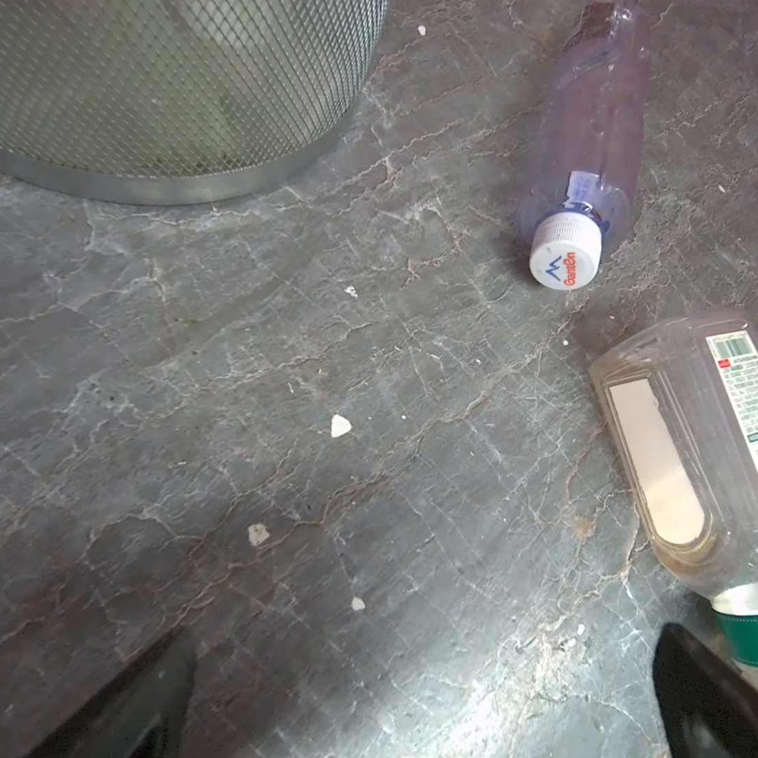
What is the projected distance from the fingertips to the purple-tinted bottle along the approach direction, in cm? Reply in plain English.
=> Around 16.4 cm forward.
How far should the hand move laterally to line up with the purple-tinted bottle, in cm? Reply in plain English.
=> I'd say 7.2 cm to the right.
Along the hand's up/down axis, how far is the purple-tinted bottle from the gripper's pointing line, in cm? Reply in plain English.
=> Move 5.8 cm up.
